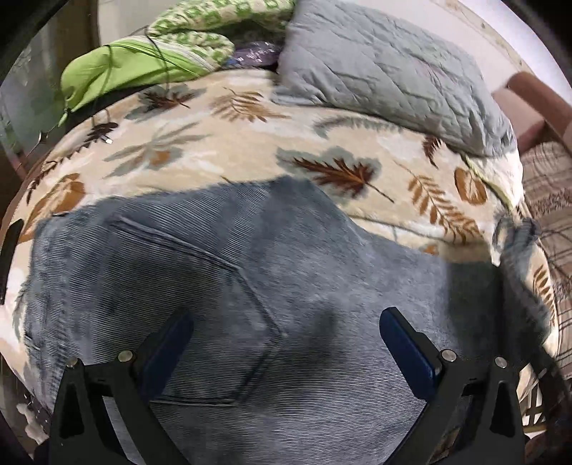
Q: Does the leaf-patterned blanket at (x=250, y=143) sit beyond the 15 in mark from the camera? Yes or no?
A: No.
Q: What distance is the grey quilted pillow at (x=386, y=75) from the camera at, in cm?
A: 30.4 cm.
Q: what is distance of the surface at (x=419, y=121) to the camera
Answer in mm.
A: 359 mm.
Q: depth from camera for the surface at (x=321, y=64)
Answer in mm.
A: 313 mm.
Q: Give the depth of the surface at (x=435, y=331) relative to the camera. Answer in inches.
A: 5.9 in.
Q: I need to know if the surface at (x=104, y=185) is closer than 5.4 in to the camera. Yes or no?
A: No.
